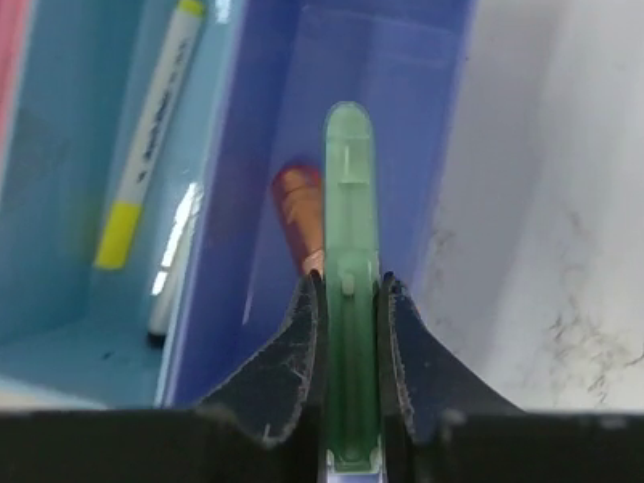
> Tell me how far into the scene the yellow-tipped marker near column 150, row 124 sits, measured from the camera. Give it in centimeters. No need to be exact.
approx. 28 centimeters
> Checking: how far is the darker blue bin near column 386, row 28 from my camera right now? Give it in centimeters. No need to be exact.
approx. 26 centimeters
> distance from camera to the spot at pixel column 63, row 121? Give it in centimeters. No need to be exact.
approx. 25 centimeters
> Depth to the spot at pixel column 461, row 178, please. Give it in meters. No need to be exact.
approx. 0.26 meters
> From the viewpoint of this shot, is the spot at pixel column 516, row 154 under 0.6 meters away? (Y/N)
Y
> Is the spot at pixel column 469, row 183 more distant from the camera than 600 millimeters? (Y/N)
N
